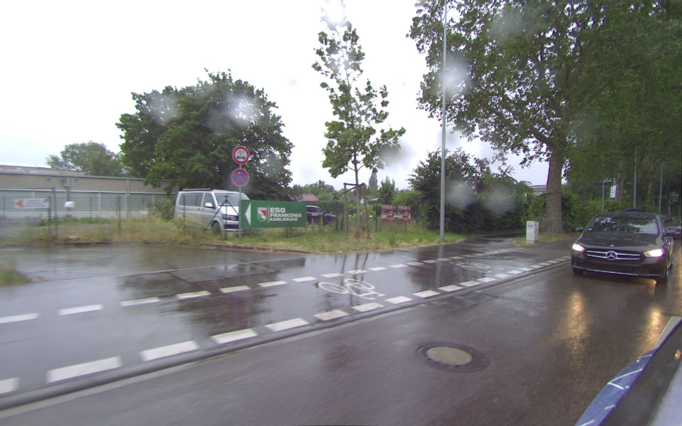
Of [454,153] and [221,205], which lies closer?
[221,205]

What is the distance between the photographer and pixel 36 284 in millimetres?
5785

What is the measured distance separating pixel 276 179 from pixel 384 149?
86.7ft

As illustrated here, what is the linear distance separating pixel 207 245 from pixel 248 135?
112 ft

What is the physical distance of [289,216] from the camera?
1381 centimetres

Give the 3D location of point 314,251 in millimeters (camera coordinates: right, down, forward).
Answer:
(-628, 1184, 10288)

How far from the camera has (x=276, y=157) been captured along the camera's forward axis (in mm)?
40259

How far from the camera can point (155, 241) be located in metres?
12.4

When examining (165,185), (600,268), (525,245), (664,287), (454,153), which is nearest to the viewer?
(664,287)

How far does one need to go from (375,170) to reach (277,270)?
5160mm

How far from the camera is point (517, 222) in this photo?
88.5 feet

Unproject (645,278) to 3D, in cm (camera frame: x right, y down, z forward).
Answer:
(702, 152, 801)

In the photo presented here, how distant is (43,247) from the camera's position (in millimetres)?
12350

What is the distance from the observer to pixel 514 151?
1745cm

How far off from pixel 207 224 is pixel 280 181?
26.6m

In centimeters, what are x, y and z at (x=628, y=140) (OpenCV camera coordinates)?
(2211, -499, 2673)

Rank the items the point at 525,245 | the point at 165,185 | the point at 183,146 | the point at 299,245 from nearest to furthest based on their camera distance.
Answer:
the point at 299,245, the point at 525,245, the point at 183,146, the point at 165,185

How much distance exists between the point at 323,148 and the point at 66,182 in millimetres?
31153

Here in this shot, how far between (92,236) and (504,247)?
1523cm

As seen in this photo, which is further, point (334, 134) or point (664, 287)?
point (334, 134)

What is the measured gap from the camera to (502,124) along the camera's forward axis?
22021 millimetres

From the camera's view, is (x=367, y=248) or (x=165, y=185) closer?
(x=367, y=248)

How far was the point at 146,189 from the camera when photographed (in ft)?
120
